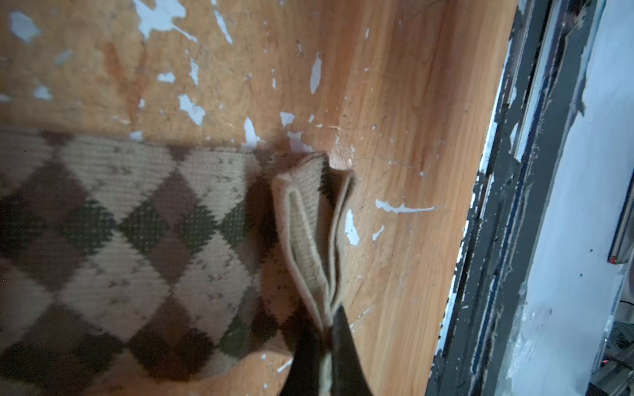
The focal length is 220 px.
- the spot at (277,161) / the argyle sock at pixel (120,240) distance (millimetres): 58
- range to the spot at (193,369) (millimetres): 91
- estimated 3D distance, the spot at (193,369) to the spot at (368,98) (millimetres): 139
- spatial distance the spot at (551,25) to the spot at (504,372) (millimetres): 314
- depth excess of the spot at (504,372) over the argyle sock at pixel (120,240) (millimetres): 166
- the spot at (126,267) depth value (millimetres): 74
- depth gap the spot at (551,25) vs the spot at (368,98) (millimetres): 67
